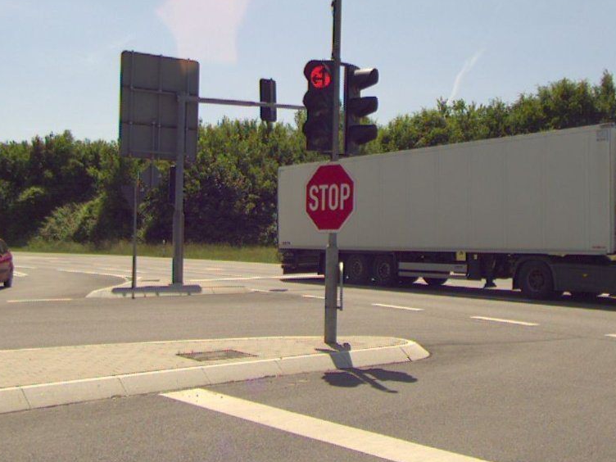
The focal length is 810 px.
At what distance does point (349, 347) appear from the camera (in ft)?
33.0

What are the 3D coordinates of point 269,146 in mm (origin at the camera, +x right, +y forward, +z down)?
(-3258, 65431, -6614)

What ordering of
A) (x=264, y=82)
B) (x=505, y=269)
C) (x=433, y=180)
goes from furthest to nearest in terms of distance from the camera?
(x=264, y=82)
(x=433, y=180)
(x=505, y=269)

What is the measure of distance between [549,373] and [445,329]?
358 centimetres

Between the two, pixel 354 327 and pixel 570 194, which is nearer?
pixel 354 327

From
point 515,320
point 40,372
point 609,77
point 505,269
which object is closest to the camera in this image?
point 40,372

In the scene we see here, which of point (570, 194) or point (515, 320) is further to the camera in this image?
point (570, 194)

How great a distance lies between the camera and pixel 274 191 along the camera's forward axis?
1169 inches

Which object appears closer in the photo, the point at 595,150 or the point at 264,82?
the point at 595,150

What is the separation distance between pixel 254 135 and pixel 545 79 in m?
22.7

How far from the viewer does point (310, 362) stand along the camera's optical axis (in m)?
9.34

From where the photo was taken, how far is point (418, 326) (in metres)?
13.3

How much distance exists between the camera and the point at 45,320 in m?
13.1

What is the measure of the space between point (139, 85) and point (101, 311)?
10.9 meters

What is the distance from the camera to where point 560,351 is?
35.9 ft

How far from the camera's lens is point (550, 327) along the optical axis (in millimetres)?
13450

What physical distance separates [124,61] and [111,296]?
8399mm

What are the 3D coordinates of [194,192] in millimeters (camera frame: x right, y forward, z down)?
(-8816, 61612, -2897)

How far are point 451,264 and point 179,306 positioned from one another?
9.52 m

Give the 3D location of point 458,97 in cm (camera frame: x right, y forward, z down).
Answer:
(1161, 6439, -1006)

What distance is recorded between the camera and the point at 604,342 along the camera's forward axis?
1177 centimetres

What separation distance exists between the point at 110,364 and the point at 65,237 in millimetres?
65704

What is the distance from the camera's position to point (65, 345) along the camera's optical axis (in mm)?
9194
